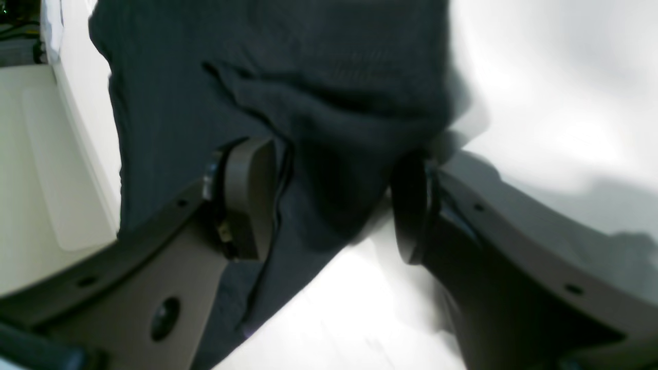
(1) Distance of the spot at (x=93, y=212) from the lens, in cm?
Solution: 71.3
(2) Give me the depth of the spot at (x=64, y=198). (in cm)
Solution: 69.1
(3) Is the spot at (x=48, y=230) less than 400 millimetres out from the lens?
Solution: nope
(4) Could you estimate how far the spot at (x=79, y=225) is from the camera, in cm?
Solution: 68.8
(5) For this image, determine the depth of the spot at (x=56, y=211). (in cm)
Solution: 67.3
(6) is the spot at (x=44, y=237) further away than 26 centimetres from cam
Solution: yep
